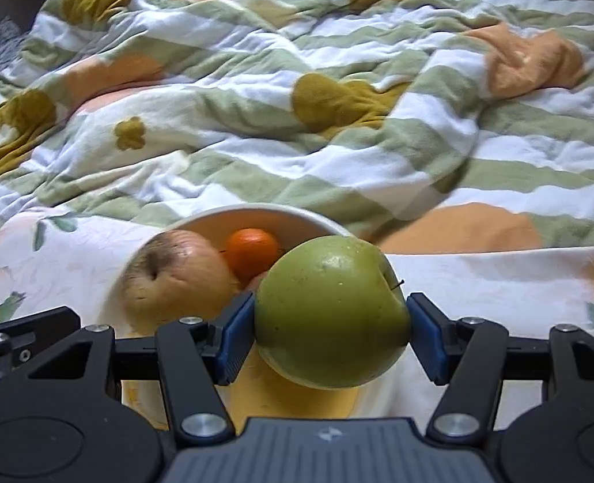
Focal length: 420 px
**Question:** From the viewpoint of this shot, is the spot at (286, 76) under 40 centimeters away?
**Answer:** No.

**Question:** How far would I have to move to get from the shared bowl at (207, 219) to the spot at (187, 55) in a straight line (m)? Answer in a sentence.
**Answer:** distance from the shared bowl at (207, 219) to the spot at (187, 55) is roughly 0.633 meters

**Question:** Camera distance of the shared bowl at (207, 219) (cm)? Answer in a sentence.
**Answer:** The shared bowl at (207, 219) has a depth from the camera of 29.3 centimeters.

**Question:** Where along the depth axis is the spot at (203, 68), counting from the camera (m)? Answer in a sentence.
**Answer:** Looking through the camera, the spot at (203, 68) is about 0.780 meters away.

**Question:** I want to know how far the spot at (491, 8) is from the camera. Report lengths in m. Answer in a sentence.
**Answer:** From where the picture was taken, the spot at (491, 8) is about 0.712 meters away.

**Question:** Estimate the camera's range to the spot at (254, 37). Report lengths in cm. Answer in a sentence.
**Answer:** From the viewpoint of this photo, the spot at (254, 37) is 76.5 centimeters away.

